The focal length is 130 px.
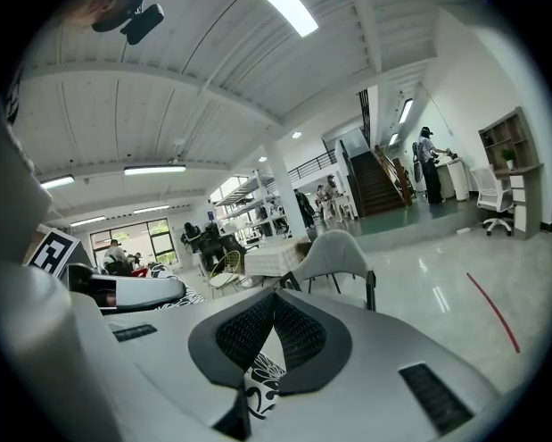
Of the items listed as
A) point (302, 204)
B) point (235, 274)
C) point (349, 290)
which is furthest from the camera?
point (302, 204)

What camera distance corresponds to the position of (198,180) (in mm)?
3726

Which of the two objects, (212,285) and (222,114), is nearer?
(212,285)

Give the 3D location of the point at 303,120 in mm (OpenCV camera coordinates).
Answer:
(501, -1825, 2074)

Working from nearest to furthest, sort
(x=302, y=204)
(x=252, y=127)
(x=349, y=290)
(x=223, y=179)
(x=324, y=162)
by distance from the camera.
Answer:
(x=349, y=290) < (x=252, y=127) < (x=223, y=179) < (x=302, y=204) < (x=324, y=162)

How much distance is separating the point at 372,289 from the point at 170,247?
6.711m

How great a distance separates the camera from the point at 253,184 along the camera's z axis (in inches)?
104.68

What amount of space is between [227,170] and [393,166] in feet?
15.628

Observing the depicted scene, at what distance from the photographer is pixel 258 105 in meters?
1.780

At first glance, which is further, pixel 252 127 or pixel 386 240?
pixel 252 127

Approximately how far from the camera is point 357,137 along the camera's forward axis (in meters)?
6.247

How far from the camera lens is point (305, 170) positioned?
788.6cm

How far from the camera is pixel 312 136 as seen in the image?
23.439 feet

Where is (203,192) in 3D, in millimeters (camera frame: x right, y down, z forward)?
(-2655, -1045, 4550)

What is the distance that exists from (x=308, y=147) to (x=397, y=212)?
21.775ft

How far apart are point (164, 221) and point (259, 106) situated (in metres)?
5.815

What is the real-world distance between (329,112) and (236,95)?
628.7 cm

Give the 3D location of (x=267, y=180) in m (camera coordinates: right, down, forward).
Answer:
(-0.173, -0.862, 2.816)

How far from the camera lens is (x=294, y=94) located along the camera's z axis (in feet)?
5.532

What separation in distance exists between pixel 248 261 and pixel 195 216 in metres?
5.348

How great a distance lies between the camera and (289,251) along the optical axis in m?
1.329

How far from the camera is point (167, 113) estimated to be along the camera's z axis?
4.112ft

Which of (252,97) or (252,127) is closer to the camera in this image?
(252,97)
